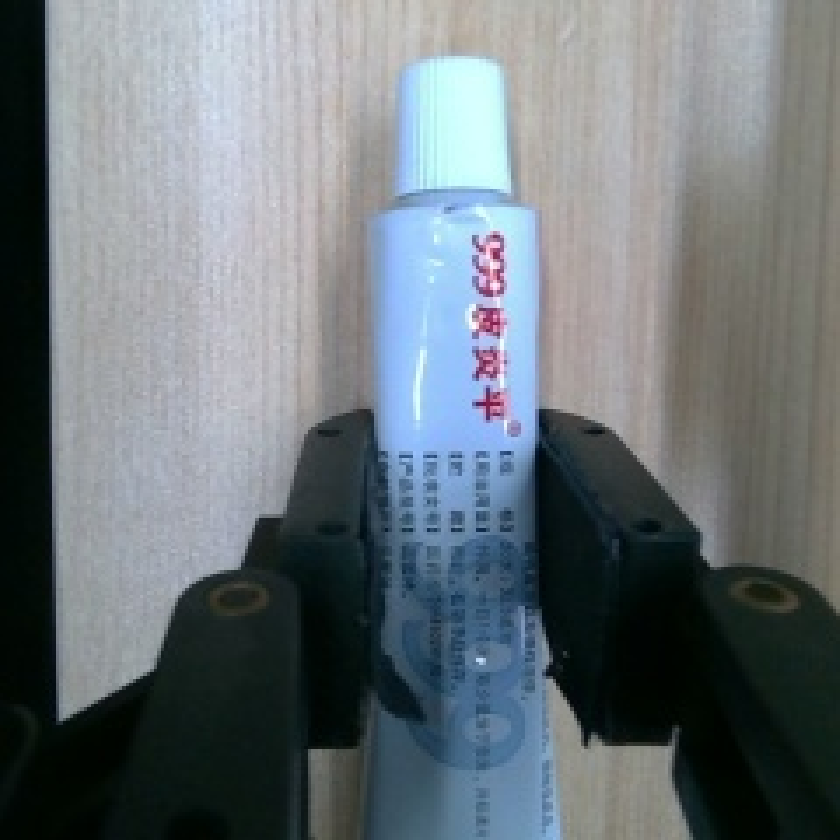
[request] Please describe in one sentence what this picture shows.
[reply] A black gripper holds a white tube with a white screw cap and red and dark printed text, above a light wood-grain surface.
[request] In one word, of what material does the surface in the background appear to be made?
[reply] Wood
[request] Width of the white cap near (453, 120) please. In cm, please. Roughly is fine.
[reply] 1
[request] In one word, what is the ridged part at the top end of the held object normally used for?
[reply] Sealing
